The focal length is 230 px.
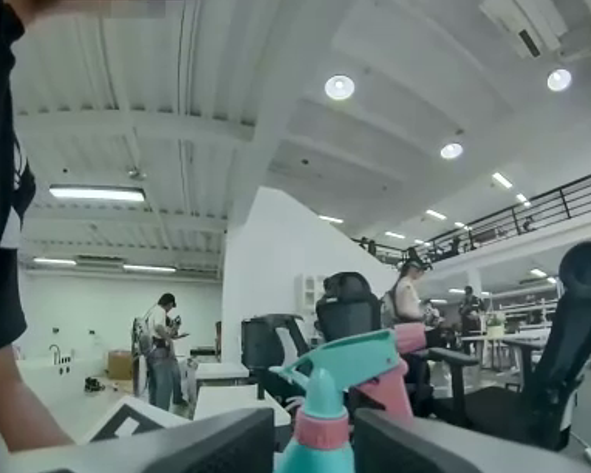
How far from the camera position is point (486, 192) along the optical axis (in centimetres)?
585.5

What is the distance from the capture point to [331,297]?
122.3 cm

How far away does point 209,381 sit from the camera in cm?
177.3

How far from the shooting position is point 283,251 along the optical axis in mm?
4057

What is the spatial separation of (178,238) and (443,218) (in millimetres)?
7412

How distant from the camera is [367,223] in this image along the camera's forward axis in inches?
288.02

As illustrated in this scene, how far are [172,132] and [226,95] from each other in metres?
0.548

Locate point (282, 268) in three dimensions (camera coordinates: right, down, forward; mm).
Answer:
(-223, 523, 3917)

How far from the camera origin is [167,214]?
3.509 m

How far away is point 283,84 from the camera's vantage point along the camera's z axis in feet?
4.964

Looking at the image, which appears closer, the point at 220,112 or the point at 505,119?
the point at 220,112

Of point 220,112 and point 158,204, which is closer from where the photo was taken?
point 220,112

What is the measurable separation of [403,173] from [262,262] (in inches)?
205.07

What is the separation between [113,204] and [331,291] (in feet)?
12.045

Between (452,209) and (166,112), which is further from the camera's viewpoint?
(452,209)

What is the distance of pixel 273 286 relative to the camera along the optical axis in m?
3.677

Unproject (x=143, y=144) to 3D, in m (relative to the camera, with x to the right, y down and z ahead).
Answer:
(-1.525, -0.988, 2.201)
